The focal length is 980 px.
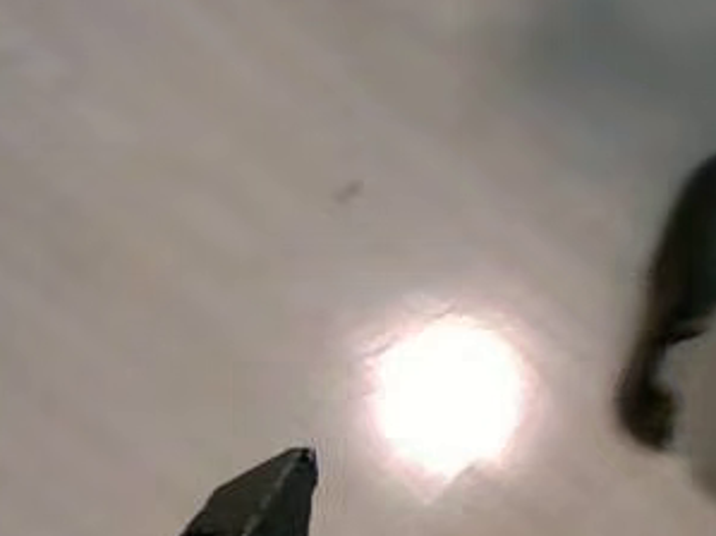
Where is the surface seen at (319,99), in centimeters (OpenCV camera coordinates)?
(-2.1, -10.0, 59.2)

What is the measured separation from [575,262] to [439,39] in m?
0.15

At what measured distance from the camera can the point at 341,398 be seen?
60.6 cm

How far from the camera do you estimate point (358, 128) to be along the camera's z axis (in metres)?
0.59

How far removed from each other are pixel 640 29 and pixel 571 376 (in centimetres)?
21.2

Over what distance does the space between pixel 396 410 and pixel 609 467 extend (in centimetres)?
13.8

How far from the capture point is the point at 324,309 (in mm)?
604

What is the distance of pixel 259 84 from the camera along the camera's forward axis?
596mm

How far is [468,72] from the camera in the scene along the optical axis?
1.897 feet

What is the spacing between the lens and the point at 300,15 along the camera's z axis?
1.928 ft

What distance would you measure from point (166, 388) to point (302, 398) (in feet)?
0.28

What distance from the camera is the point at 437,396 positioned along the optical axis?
1.973 ft

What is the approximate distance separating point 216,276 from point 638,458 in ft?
0.93

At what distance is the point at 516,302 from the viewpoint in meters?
0.59

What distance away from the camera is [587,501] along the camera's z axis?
594 mm

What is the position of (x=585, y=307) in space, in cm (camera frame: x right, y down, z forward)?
(13.9, 2.4, 58.7)

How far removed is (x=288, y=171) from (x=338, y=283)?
0.242ft

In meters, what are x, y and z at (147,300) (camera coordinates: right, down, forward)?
(-0.127, 0.020, 0.613)
